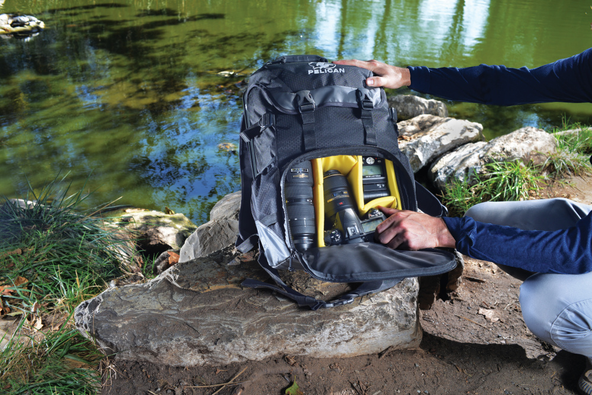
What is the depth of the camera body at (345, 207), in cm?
188.0
